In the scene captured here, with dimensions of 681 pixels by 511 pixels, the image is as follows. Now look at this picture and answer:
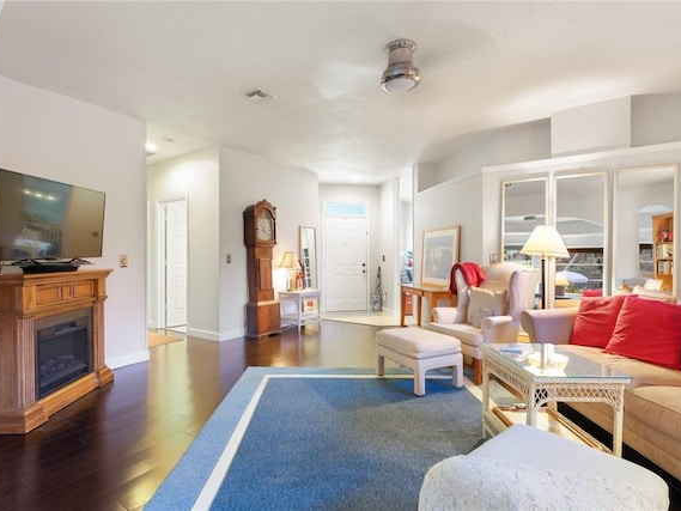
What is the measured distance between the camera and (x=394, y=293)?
673 cm

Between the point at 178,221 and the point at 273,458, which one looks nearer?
the point at 273,458

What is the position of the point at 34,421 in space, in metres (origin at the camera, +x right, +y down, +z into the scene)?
(-2.00, 1.08, 2.26)

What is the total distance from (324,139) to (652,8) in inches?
118

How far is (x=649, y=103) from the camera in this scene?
3584 millimetres

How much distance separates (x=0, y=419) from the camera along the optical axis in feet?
7.19

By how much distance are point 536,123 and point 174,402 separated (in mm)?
4655

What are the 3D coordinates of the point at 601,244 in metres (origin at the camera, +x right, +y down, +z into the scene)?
(2.58, -0.11, 3.64)

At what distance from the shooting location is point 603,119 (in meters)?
3.57

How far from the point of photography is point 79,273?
109 inches

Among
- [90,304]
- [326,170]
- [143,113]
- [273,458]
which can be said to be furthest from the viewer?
[326,170]

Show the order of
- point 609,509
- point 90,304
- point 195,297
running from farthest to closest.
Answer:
point 195,297, point 90,304, point 609,509

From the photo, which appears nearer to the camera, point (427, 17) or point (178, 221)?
point (427, 17)

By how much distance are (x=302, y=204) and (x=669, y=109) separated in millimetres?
4545

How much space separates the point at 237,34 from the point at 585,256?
3719mm

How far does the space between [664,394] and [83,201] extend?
13.3 feet

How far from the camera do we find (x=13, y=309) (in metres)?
2.24

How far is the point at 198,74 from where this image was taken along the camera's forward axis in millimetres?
2746

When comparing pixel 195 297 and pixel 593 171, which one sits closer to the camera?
pixel 593 171

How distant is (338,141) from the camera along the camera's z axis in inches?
177

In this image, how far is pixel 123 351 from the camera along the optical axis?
140 inches

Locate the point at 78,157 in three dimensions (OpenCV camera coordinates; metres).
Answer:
(-2.41, -0.90, 3.21)

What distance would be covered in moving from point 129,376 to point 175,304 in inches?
93.6
